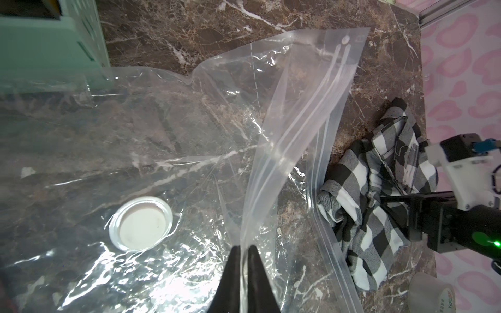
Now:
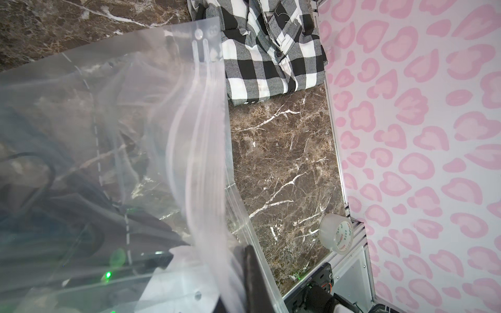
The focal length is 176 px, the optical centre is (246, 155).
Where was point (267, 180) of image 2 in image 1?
hidden
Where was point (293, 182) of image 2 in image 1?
hidden
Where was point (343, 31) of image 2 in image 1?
[451, 59]
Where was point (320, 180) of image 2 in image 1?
hidden
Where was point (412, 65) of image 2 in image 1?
out of view
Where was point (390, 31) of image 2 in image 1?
out of view
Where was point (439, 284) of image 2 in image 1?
out of view
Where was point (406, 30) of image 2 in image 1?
out of view
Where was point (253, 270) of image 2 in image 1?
on the gripper
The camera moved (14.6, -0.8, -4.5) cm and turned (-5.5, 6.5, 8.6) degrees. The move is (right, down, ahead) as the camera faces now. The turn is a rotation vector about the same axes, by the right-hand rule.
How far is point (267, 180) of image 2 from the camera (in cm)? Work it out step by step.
Match in image 1: hidden, so can't triangulate
Estimated depth ≈ 41.5 cm
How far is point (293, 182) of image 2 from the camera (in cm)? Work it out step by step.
Match in image 1: hidden, so can't triangulate
Estimated depth ≈ 45.7 cm
